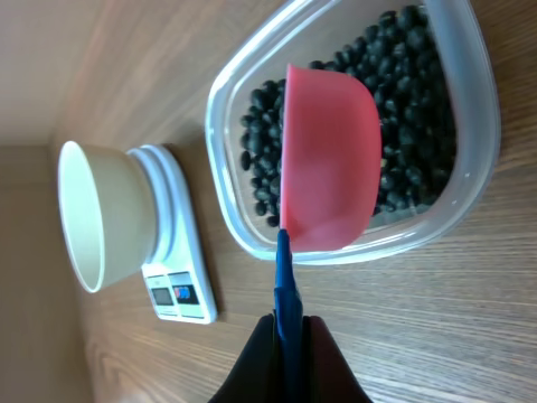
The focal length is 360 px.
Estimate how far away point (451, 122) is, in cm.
14.4
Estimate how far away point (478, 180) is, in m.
0.119
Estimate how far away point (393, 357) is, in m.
0.238
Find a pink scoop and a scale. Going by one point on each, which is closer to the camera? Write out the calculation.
Pink scoop: pixel (313, 157), depth ≈ 11.9 cm
Scale: pixel (177, 280), depth ≈ 42.3 cm
Depths: 11.9 < 42.3
Closer: pink scoop
